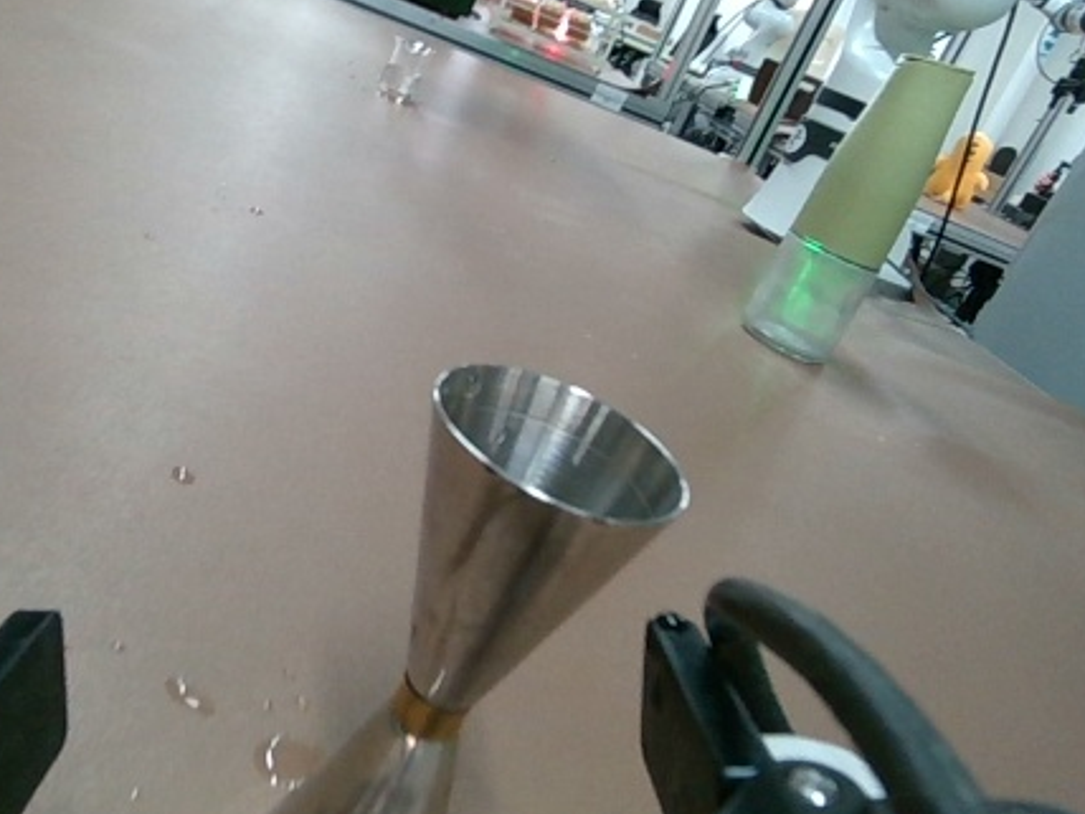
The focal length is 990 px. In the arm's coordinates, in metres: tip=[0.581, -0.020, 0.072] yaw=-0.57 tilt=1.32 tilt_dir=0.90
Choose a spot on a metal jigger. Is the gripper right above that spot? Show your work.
Metal jigger: pixel (556, 531)
Spot straight below the gripper: below the image
Gap right in the image ≈ 0.022 m
Gap up in the image ≈ 0.002 m
Image right, in the arm's axes = (cos(yaw), sin(yaw)) = (cos(-0.57), sin(-0.57)) = (0.842, -0.540)
Image up, in the arm's axes = (-sin(yaw), cos(yaw)) = (0.540, 0.842)
Move = gap right · image right + gap up · image up = 0.022 · (0.842, -0.540) + 0.002 · (0.540, 0.842) = (0.020, -0.010) m
New position = tip + move = (0.581, -0.020) + (0.020, -0.010) = (0.601, -0.030) m
Distance to move = √(0.020² + (-0.010)²) = 0.022 m
Lined up (within 0.02 m)? 0.022 ≥ 0.02, so no
